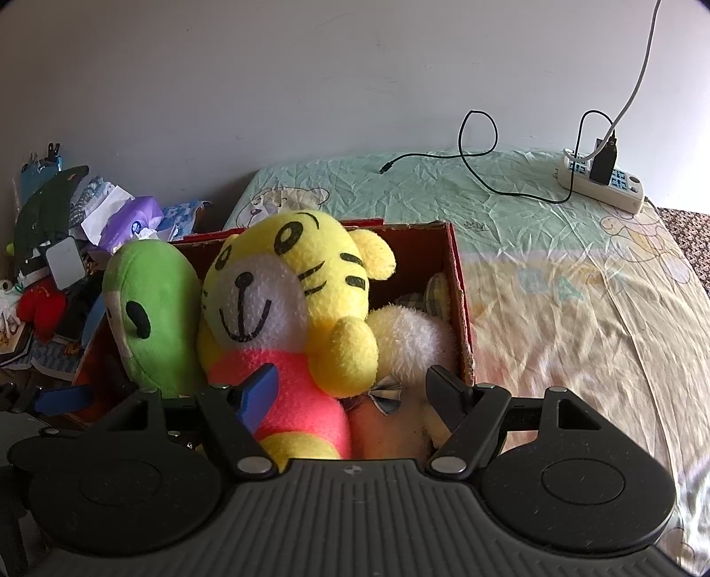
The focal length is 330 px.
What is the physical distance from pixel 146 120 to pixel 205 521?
0.76 m

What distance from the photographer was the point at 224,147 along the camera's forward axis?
0.59 m

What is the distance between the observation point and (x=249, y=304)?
168mm

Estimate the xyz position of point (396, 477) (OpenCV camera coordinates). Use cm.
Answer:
(0.8, 3.5, 5.3)

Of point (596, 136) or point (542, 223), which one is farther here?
point (596, 136)

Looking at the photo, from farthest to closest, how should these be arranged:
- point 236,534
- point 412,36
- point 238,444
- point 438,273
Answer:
point 412,36
point 438,273
point 238,444
point 236,534

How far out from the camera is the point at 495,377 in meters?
0.28

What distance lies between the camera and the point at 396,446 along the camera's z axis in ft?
0.53

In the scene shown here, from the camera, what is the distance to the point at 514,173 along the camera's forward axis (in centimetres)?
50.0

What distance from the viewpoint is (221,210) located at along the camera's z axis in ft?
2.32

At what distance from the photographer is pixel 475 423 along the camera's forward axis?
0.07 metres

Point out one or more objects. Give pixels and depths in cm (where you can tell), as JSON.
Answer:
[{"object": "power strip", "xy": [599, 186], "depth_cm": 41.0}, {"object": "fluffy cream toy", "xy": [413, 337], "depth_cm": 18.0}, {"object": "bed sheet", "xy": [555, 288], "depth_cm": 33.7}, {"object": "black cable", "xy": [526, 196]}]

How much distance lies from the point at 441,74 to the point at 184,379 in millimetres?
572

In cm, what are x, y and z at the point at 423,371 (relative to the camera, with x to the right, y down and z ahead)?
(3.7, 4.6, 17.3)

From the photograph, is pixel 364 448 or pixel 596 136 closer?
pixel 364 448

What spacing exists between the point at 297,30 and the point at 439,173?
0.35 m

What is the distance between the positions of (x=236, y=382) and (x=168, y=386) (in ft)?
0.18

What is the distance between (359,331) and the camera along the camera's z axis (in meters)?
0.15
